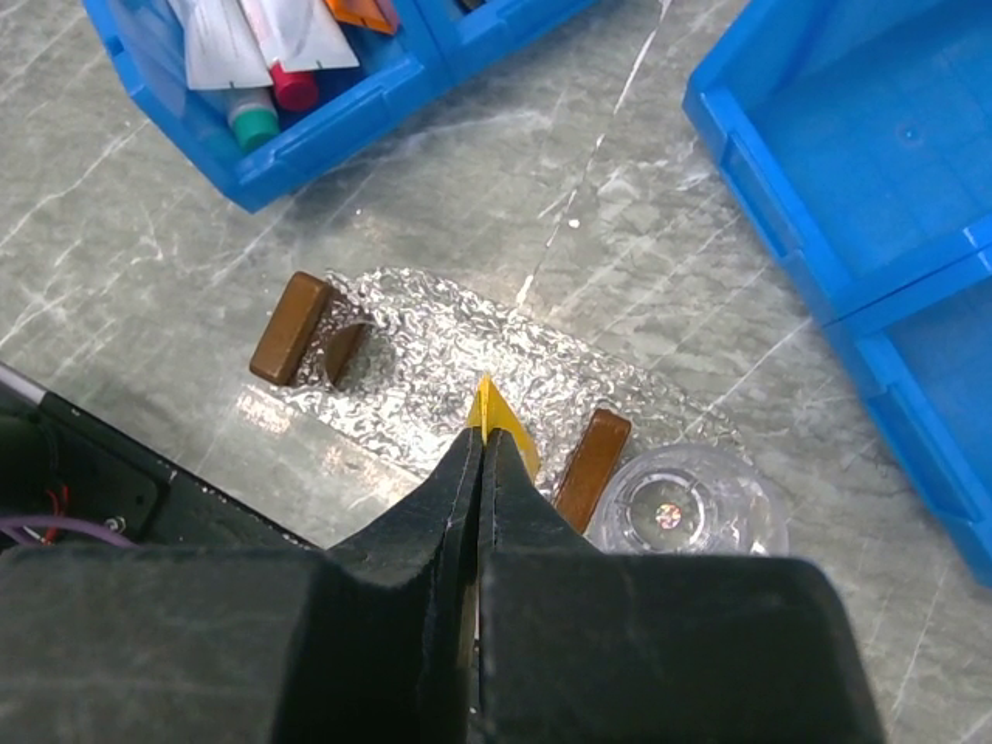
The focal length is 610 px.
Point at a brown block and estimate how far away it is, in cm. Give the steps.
Pixel: (594, 461)
Edges: (569, 460), (609, 478)
Span in the image = √((609 − 569)² + (478 − 460)²) = 44 px
True span ≈ 2.0 cm
Depth = focal length × true span / span in the image = 610 × 2.0 / 44 = 27.7 cm
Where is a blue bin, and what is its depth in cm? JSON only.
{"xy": [405, 73], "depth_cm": 34.9}
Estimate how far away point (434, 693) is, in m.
0.07
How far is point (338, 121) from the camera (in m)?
0.36
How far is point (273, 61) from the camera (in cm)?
38.6
